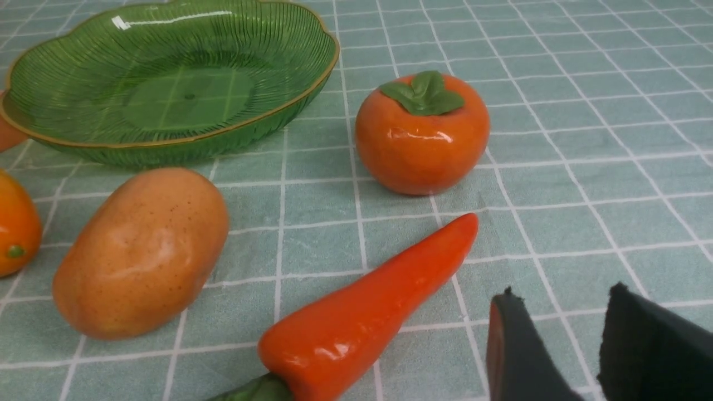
What's the z-distance of pixel x=289, y=87 from the camera?
(A) 29.1 cm
(B) 42.9 cm
B
Range to pixel x=566, y=353?
(A) 24.5 cm
(B) 39.2 cm
A
Estimate how far from the lens pixel x=267, y=212 is.
(A) 88.1 cm
(B) 53.3 cm
(C) 32.3 cm
C
